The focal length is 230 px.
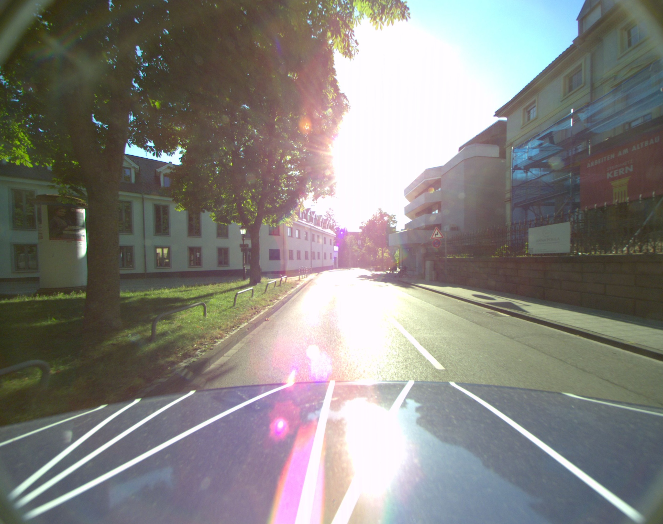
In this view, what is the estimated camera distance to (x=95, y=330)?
4125 mm

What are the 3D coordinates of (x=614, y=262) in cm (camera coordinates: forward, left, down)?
(594, -718, -5)

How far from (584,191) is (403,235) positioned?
49.7 feet

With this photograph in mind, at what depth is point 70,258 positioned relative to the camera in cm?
996

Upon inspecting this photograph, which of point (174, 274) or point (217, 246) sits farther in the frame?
point (217, 246)

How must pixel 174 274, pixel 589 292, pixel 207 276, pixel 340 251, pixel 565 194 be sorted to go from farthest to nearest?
pixel 340 251 → pixel 207 276 → pixel 174 274 → pixel 565 194 → pixel 589 292

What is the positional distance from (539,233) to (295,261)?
991 inches

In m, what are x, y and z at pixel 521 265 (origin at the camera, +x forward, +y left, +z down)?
(8.98, -7.28, 0.02)

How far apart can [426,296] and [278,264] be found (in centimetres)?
1986

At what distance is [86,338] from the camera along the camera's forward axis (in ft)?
13.4

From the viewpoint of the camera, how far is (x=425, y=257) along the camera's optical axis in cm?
1851

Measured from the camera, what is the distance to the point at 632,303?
563cm

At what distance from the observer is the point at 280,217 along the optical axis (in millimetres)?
16523

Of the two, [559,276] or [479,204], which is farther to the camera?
[479,204]

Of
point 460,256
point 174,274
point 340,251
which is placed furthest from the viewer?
point 340,251

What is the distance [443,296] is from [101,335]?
1139 cm

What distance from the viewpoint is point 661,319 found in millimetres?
5100

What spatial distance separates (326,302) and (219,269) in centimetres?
1779

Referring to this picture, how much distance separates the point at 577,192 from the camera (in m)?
9.35

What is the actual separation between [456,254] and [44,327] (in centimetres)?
1636

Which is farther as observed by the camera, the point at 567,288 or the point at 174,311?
the point at 567,288

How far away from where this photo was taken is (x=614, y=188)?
7977mm

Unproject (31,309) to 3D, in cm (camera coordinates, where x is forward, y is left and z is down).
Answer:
(620, 802, 119)
